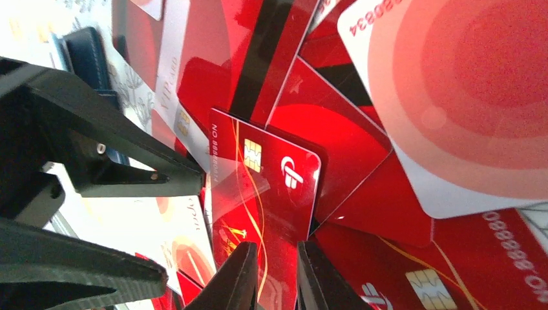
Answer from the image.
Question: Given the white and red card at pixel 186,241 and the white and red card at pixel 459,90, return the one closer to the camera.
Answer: The white and red card at pixel 459,90

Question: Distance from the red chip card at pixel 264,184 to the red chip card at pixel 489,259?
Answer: 6.8 centimetres

